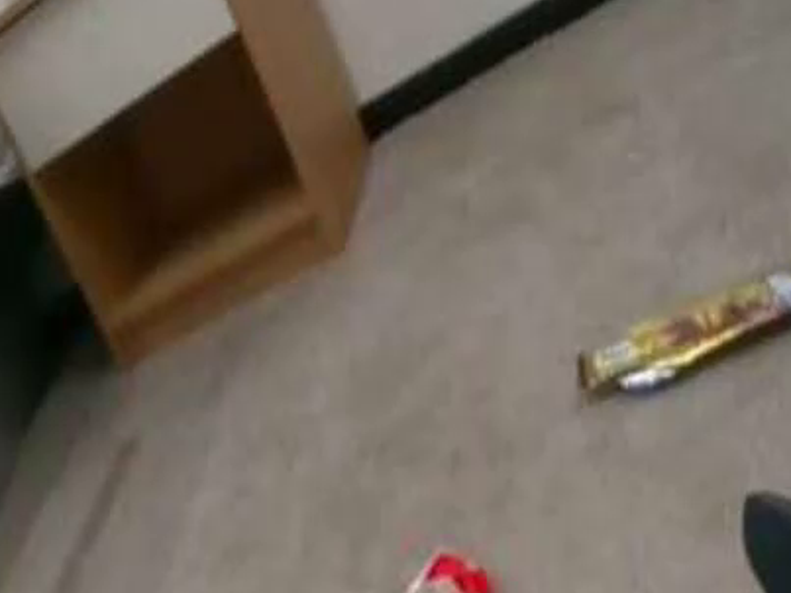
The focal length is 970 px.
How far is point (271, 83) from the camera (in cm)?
129.9
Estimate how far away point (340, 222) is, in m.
1.375
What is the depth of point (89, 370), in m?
1.611
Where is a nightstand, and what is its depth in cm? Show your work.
Position in the image: (163, 77)
Opposite edges: (26, 171), (325, 22)
Span in the image = sqrt((325 - 26)**2 + (171 - 22)**2) = 334 px
Real span ~ 48.2 cm
Distance = focal length * real span / span in the image = 970 * 48.2 / 334 = 140.0 cm
